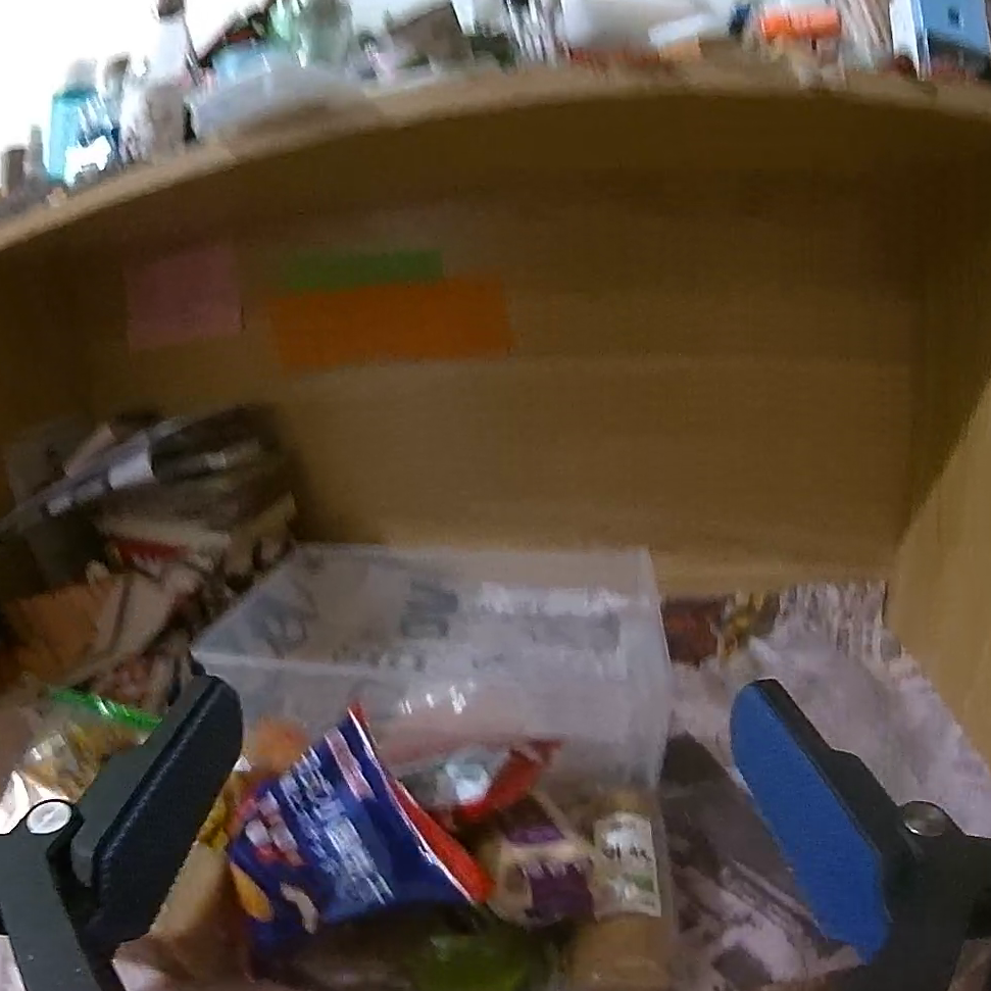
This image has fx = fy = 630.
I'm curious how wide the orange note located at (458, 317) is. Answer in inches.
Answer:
Approximately 2.5 in.
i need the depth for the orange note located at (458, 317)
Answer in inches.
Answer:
Approximately 18.2 in.
